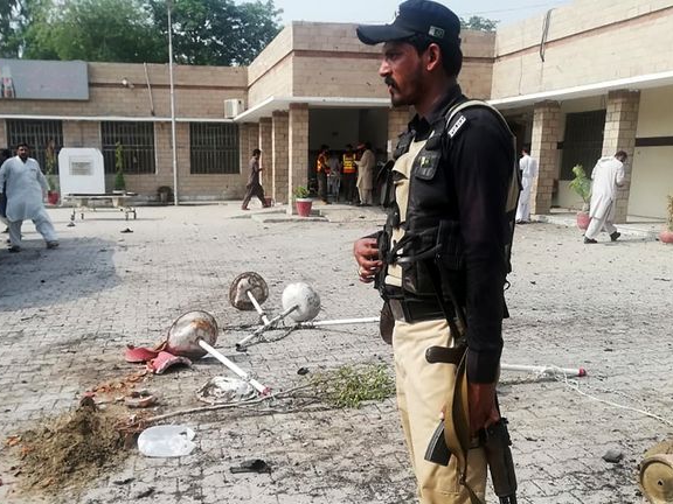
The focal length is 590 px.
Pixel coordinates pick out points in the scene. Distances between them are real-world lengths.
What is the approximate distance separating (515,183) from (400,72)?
1.65 ft

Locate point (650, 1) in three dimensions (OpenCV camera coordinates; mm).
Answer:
(6113, -4888, 11664)

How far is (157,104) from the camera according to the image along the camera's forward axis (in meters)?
21.5

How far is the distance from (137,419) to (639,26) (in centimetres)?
1239

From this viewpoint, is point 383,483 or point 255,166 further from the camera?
point 255,166

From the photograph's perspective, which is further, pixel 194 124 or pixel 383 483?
pixel 194 124

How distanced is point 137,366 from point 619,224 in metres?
11.9

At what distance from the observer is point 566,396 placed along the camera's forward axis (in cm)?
411

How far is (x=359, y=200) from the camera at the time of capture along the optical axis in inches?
742

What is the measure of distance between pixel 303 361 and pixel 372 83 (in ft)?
38.8

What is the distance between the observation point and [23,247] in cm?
1071

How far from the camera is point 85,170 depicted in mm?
19646

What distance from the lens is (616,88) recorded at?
488 inches

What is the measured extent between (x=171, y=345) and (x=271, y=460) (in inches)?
69.6

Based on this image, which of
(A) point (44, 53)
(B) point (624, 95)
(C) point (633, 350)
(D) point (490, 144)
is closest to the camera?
(D) point (490, 144)

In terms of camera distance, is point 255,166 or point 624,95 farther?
point 255,166

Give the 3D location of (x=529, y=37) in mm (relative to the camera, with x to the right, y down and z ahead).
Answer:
(4869, -5407, 14999)

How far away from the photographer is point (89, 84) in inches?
821

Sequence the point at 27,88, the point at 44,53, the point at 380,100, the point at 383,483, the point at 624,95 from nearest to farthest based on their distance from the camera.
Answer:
the point at 383,483, the point at 624,95, the point at 380,100, the point at 27,88, the point at 44,53

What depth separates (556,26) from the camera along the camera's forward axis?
1409 centimetres

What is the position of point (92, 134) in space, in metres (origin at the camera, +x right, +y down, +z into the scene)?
(-8.87, -4.27, 21.23)

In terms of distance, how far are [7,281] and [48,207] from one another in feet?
42.3

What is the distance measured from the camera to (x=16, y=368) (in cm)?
463
